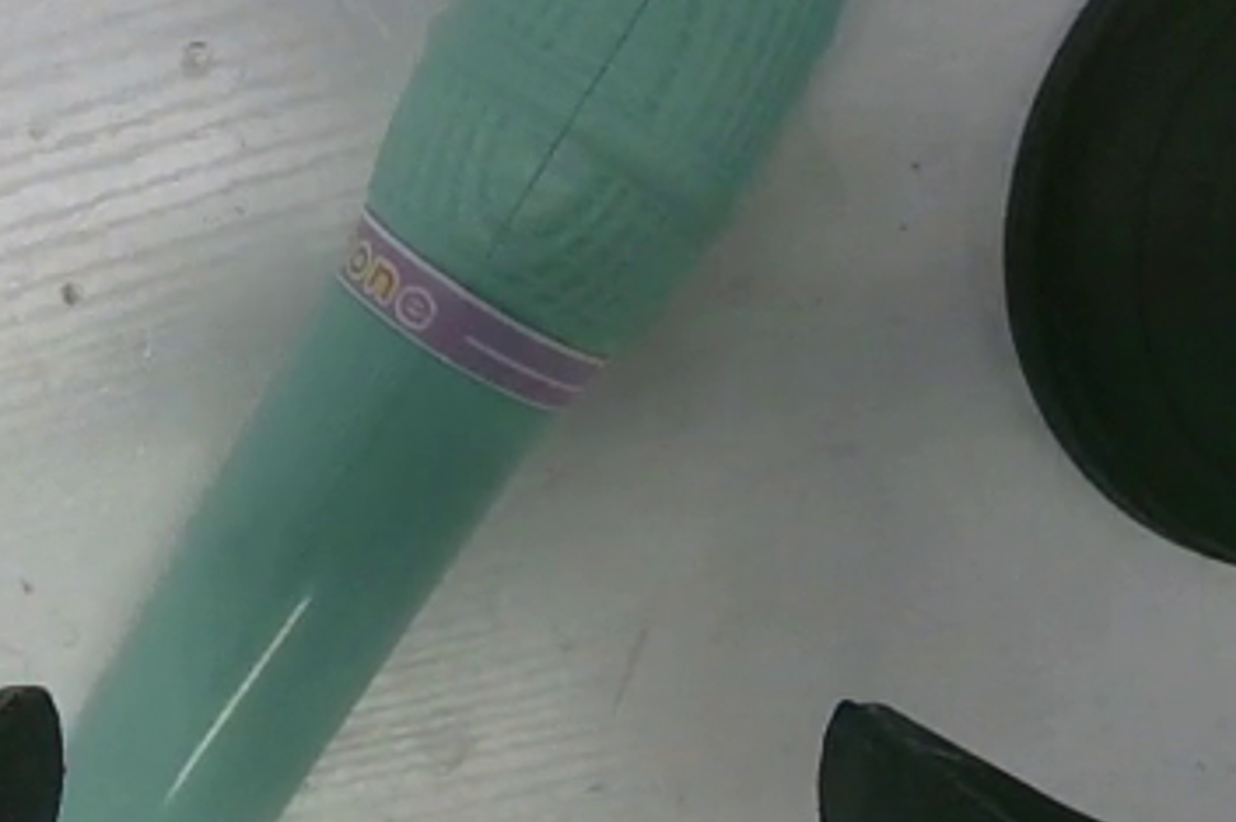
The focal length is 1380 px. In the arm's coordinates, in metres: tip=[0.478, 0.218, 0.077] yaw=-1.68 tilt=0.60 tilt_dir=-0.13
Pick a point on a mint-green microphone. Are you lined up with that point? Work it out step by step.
Mint-green microphone: at (299, 624)
Where the gripper would land, going straight down: (437, 601)
Error right in the image ≈ -0.019 m
Error up in the image ≈ -0.002 m
Image right, in the arm's axes = (cos(yaw), sin(yaw)) = (cos(-1.68), sin(-1.68)) = (-0.109, -0.994)
Image up, in the arm's axes = (-sin(yaw), cos(yaw)) = (0.994, -0.109)
Move = error right × image right + error up × image up = -0.019 × (-0.109, -0.994) + (-0.002) × (0.994, -0.109) = (0.000, 0.019) m
Target = tip + move = (0.478, 0.218) + (0.000, 0.019) = (0.478, 0.237) m
Distance to move = √(0.000² + 0.019²) = 0.019 m
Lined up (within 0.02 m)? 0.019 < 0.02, so yes
